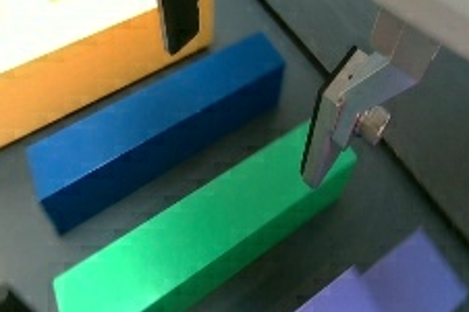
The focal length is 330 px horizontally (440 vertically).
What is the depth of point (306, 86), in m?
0.310
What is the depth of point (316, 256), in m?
0.232
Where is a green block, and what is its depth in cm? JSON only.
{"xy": [125, 292], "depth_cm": 17.9}
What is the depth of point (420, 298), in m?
0.151
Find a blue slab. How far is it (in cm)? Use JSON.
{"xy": [90, 165], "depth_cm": 21.6}
